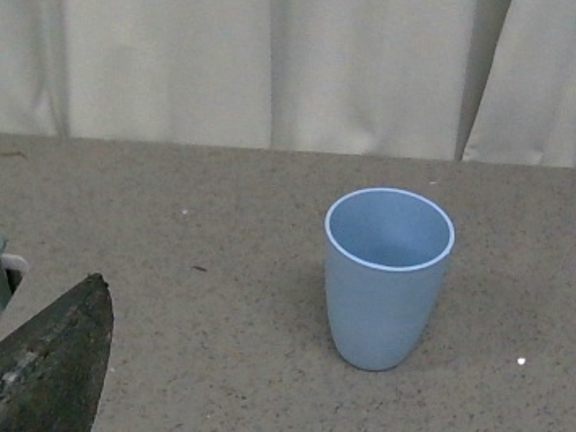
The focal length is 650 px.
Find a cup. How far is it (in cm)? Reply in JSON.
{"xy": [388, 236], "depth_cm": 43.9}
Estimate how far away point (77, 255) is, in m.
0.511
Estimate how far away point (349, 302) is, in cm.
39.0
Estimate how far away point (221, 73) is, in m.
0.606
